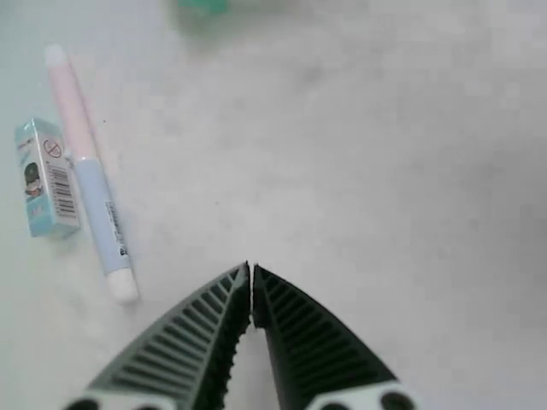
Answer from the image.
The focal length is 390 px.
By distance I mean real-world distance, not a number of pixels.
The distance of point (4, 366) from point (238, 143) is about 18.3 centimetres.
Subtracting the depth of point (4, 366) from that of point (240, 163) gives -4.5 centimetres.
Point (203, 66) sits 18.5 centimetres from the camera.
